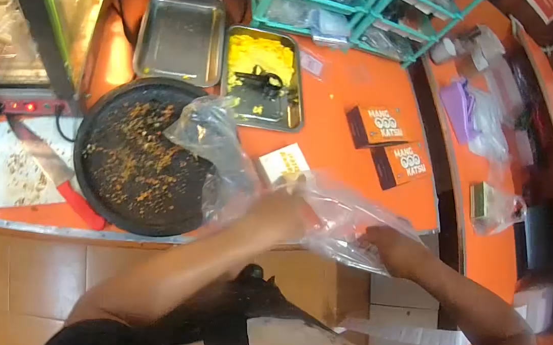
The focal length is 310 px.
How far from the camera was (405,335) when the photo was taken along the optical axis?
98.9cm

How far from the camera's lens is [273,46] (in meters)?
0.855

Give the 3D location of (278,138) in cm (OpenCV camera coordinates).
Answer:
(0.5, -8.3, 77.8)

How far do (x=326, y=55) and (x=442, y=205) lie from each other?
2.905 feet

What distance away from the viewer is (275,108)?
82.6 centimetres

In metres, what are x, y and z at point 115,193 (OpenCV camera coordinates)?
(-0.317, 0.045, 0.560)

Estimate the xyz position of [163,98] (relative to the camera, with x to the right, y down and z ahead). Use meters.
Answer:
(-0.254, -0.171, 0.668)

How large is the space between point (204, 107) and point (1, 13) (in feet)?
1.427

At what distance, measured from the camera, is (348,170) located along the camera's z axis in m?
0.858

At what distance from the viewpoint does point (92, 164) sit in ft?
1.828

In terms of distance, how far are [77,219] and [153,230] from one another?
17.0 centimetres

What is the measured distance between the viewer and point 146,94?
65.2 cm

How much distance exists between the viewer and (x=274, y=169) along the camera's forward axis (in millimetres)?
702

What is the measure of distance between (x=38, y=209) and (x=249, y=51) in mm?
688

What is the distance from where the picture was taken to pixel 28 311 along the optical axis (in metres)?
1.056

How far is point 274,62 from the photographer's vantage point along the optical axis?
2.767 feet

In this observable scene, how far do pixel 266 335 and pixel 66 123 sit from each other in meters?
0.607
